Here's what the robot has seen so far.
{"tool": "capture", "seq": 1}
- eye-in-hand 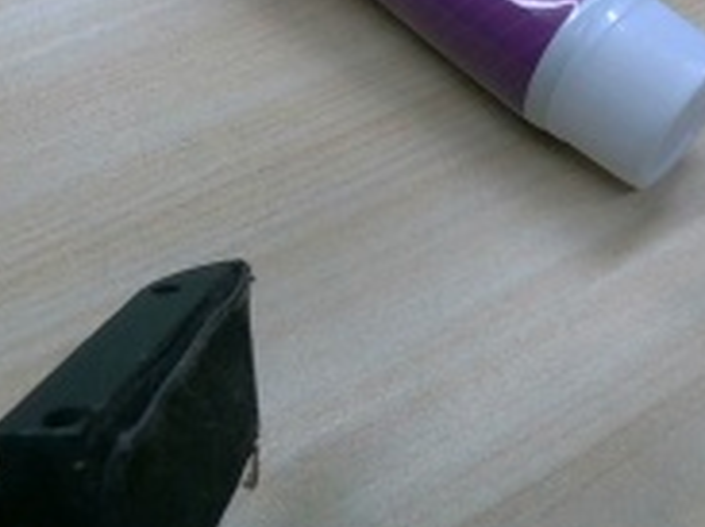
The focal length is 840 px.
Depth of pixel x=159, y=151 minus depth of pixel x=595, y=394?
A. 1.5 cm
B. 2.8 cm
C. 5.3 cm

B. 2.8 cm

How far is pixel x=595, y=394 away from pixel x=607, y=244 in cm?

2.7 cm.

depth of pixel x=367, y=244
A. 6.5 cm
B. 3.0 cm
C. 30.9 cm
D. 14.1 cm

D. 14.1 cm

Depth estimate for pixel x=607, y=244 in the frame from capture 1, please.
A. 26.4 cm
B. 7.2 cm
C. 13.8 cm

C. 13.8 cm

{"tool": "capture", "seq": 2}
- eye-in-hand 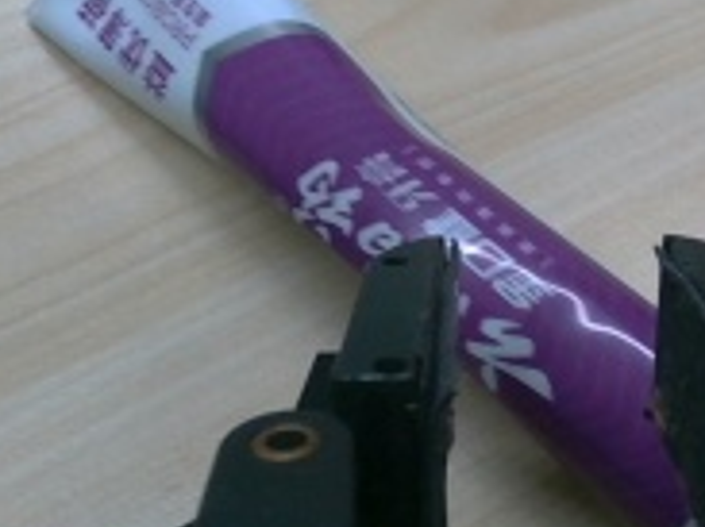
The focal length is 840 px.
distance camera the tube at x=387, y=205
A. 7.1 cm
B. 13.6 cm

B. 13.6 cm

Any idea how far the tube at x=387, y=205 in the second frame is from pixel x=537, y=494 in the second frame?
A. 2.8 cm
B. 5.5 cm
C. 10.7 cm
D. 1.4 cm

B. 5.5 cm

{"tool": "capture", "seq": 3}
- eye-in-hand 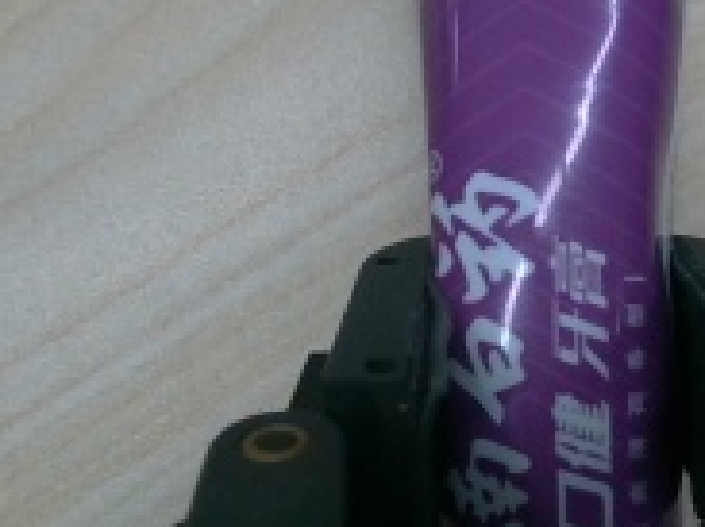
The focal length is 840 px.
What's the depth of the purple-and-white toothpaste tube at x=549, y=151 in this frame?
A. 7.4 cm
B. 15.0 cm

A. 7.4 cm

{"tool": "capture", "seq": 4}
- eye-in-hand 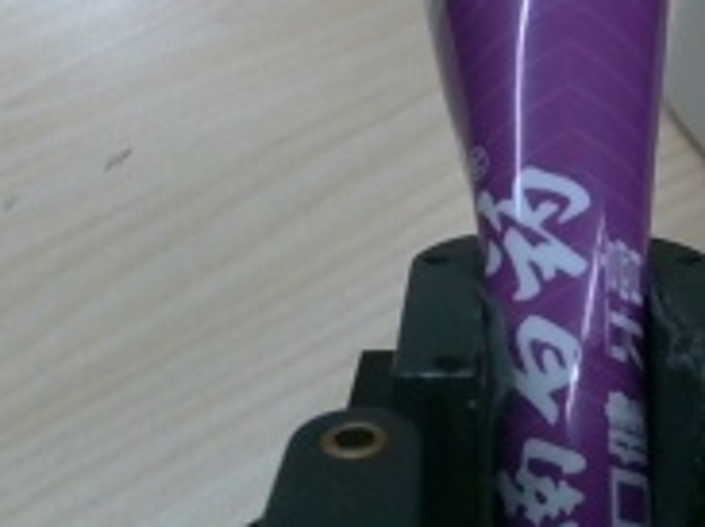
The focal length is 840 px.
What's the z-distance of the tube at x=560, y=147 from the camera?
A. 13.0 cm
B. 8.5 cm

B. 8.5 cm

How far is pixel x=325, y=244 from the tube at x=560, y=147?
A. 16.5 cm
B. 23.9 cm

A. 16.5 cm

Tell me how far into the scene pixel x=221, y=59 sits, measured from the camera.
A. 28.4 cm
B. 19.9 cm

A. 28.4 cm

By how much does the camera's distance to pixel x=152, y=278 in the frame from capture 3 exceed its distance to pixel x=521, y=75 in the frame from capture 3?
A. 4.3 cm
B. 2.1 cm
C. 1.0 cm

A. 4.3 cm

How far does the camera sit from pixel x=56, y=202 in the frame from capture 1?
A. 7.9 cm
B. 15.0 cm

B. 15.0 cm

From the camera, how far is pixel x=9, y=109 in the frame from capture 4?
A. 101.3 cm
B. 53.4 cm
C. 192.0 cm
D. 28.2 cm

D. 28.2 cm

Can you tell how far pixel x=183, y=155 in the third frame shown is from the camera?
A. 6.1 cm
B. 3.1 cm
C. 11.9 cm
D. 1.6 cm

C. 11.9 cm

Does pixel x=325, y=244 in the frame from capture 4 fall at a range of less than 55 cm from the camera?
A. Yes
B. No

A. Yes

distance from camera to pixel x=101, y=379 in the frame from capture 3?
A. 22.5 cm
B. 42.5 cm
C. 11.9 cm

C. 11.9 cm

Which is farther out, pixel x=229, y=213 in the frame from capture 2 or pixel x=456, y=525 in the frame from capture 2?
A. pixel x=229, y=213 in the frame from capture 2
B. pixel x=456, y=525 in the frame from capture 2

A. pixel x=229, y=213 in the frame from capture 2

